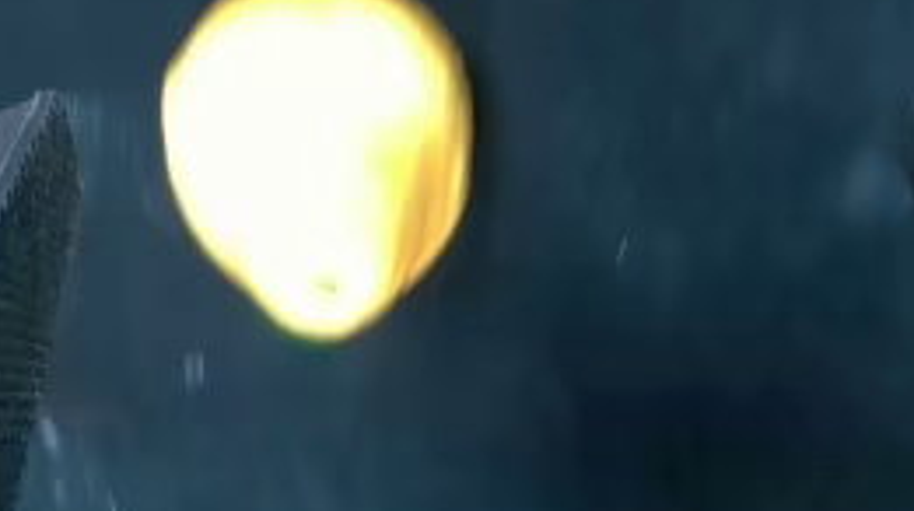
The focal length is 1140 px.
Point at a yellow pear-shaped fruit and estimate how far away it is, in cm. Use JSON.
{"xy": [316, 85], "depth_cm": 22.0}
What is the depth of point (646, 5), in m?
0.274
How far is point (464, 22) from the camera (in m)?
0.276
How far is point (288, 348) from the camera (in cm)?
29.5
